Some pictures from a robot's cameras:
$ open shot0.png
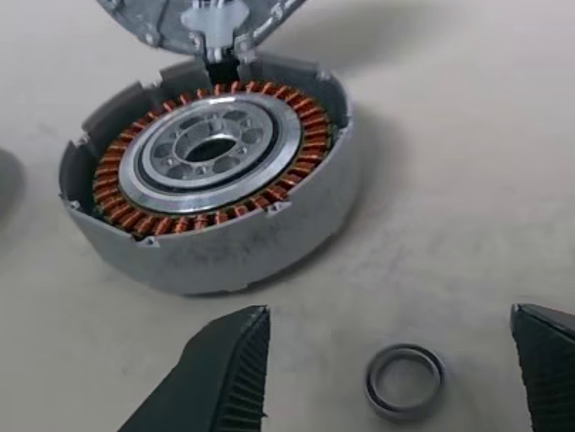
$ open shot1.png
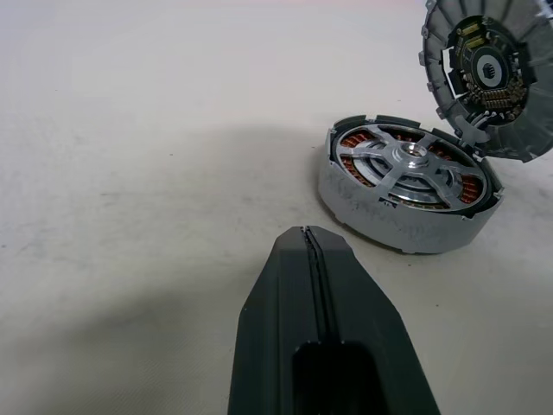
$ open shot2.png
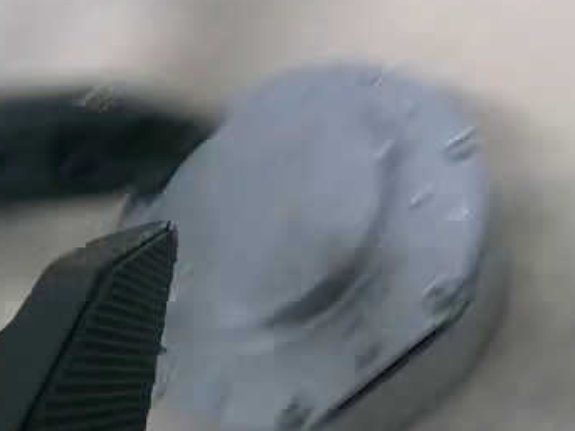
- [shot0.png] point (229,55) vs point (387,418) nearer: Point (387,418).
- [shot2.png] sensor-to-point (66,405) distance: 6.6 centimeters.
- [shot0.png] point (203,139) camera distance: 18.7 centimeters.
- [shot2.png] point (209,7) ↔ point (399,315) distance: 16.9 centimeters.
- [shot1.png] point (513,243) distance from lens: 18.3 centimeters.
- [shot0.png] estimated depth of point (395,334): 14.4 centimeters.
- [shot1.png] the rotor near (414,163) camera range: 17.1 centimeters.
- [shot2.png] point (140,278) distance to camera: 8.7 centimeters.
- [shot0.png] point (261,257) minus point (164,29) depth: -5.4 centimeters.
